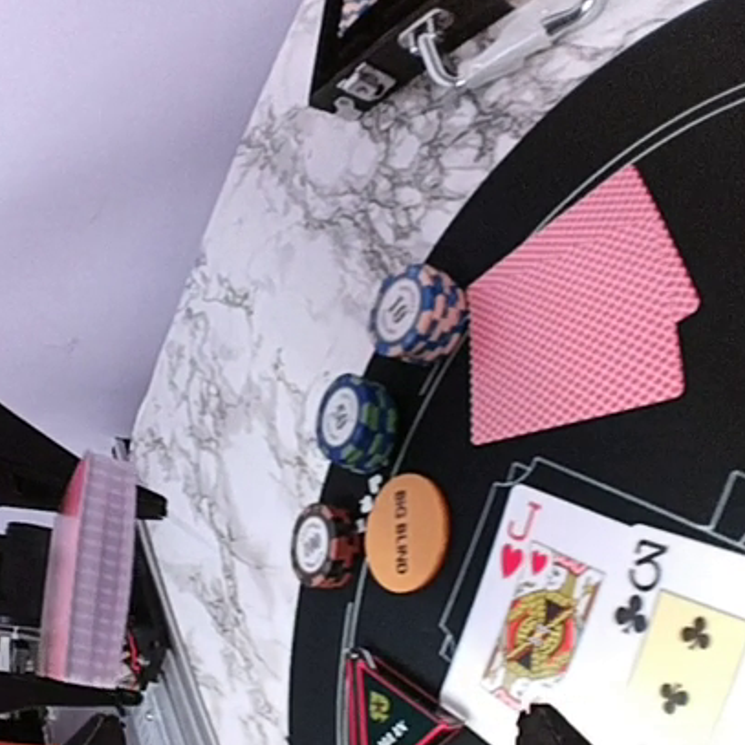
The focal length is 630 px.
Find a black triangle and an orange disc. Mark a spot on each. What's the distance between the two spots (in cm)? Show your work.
Black triangle: pixel (398, 729), depth ≈ 22.5 cm
Orange disc: pixel (407, 542), depth ≈ 25.1 cm
Difference in the image plane ≈ 7.1 cm
Depth difference = 25.1 - 22.5 = 2.6 cm
Distance = √(difference in the image plane² + depth difference²) = √(7.1² + 2.6²) = 7.6 cm
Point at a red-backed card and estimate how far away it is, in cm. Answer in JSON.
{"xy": [577, 313], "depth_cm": 20.2}
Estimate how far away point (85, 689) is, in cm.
17.4
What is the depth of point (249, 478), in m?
0.40
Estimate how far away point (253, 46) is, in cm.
54.0
